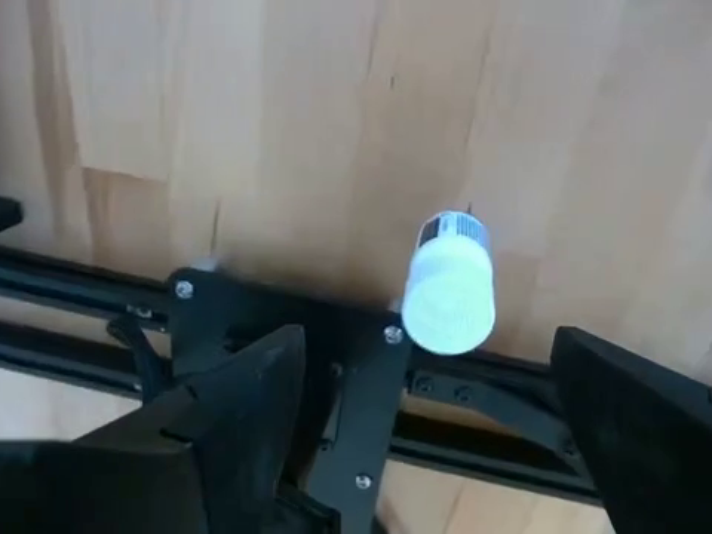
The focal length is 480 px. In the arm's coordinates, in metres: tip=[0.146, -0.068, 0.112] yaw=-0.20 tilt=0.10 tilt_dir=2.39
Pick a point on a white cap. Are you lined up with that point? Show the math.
White cap: at (450, 294)
Going straight down, the gripper lands at: (428, 266)
Gap right in the picture ≈ 0.008 m
Gap up in the picture ≈ -0.009 m
Picture right, in the arm's axes = (cos(yaw), sin(yaw)) = (cos(-0.20), sin(-0.20)) = (0.980, -0.199)
Picture up, in the arm's axes = (-sin(yaw), cos(yaw)) = (0.199, 0.980)
Move = gap right * picture right + gap up * picture up = 0.008 * (0.980, -0.199) + (-0.009) * (0.199, 0.980) = (0.006, -0.010) m
New position = tip + move = (0.146, -0.068) + (0.006, -0.010) = (0.152, -0.078) m
Distance to move = sqrt(0.006^2 + (-0.010)^2) = 0.012 m
Lined up (within 0.02 m)? 0.012 < 0.02, so yes
